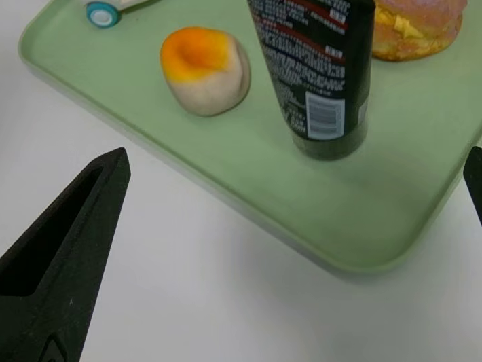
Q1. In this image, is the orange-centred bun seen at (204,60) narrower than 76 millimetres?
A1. Yes.

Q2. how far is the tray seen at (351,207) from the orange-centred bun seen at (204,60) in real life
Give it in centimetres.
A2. Approximately 13.7 centimetres.

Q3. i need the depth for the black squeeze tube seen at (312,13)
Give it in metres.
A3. Approximately 0.184 metres.

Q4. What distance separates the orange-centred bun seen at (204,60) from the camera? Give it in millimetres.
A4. Approximately 293 millimetres.

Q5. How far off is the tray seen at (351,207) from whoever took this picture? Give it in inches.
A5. Approximately 10.2 inches.

